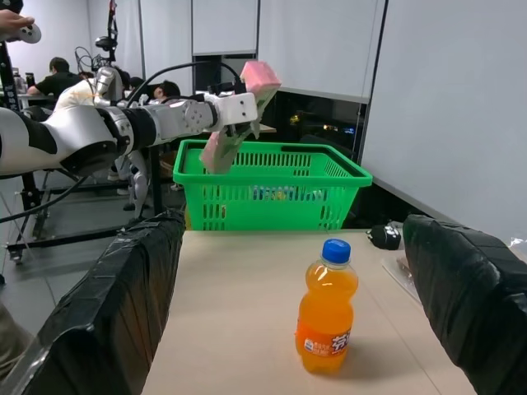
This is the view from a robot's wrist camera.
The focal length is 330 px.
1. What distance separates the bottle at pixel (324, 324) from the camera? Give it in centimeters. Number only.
34.2
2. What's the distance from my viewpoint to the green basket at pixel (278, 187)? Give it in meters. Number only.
0.681
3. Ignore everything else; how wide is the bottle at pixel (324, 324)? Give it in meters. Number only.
0.056
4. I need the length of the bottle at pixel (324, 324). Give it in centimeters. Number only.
15.2
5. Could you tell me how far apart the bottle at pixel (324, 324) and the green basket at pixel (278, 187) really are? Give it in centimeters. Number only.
37.5
